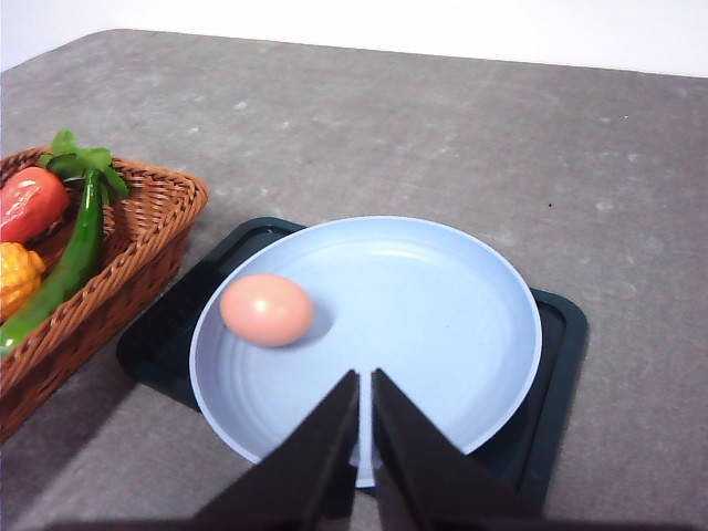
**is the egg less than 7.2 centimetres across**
Yes

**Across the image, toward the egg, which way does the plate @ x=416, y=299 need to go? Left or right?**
Left

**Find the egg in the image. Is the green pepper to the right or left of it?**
Left

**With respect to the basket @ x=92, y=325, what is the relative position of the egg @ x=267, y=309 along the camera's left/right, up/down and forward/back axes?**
Right by 10.8 centimetres, up by 1.1 centimetres, back by 1.5 centimetres

